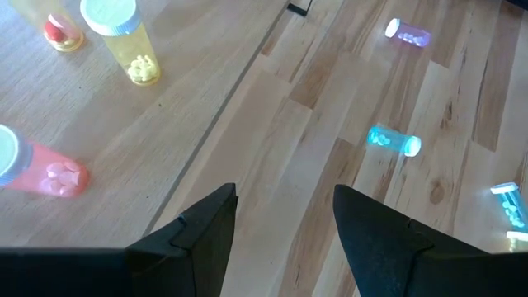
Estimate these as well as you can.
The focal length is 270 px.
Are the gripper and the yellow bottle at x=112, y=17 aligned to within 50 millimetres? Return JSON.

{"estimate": false}

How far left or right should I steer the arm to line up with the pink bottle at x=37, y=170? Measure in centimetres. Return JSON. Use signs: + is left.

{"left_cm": 11.7}

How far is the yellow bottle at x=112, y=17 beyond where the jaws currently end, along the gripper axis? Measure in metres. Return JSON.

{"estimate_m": 0.052}

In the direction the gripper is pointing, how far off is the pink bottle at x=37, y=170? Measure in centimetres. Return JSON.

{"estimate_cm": 1.6}

